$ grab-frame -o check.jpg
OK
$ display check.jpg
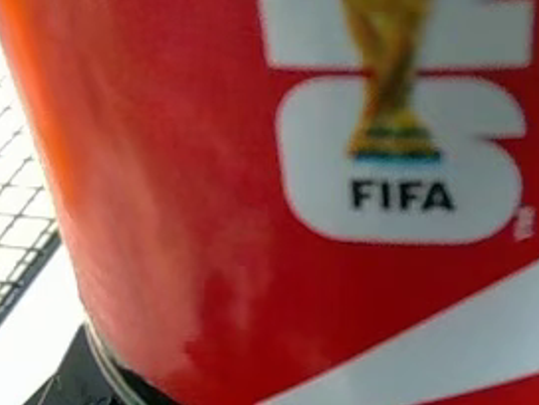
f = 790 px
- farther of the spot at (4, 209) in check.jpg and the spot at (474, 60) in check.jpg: spot at (4, 209) in check.jpg
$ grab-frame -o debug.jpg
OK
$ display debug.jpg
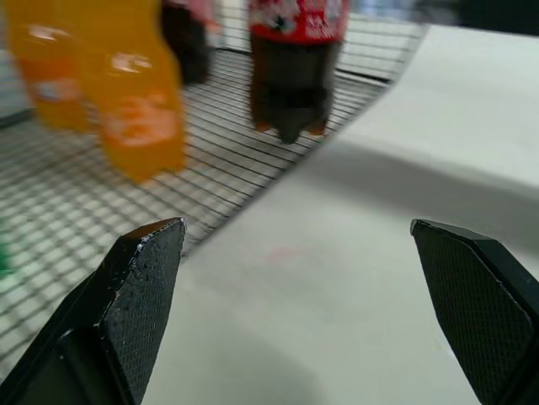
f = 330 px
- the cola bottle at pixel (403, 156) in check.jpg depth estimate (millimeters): 45
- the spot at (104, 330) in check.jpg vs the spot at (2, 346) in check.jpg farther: spot at (2, 346) in check.jpg
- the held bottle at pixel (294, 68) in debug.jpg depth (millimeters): 192
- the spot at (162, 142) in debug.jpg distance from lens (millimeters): 221
